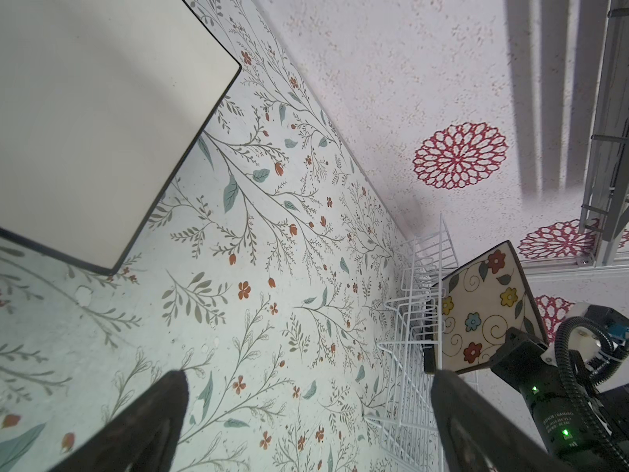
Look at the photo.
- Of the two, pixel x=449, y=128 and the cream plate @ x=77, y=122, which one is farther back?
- Pixel x=449, y=128 sits farther back.
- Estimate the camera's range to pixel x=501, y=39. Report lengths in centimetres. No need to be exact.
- 38 cm from the camera.
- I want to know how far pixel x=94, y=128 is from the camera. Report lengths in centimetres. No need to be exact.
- It's roughly 17 cm from the lens.
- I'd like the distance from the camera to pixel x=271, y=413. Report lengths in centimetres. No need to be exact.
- 27 cm, roughly.
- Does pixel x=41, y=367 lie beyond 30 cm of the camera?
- No.
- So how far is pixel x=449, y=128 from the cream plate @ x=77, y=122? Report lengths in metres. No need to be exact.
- Roughly 0.54 m in a straight line.
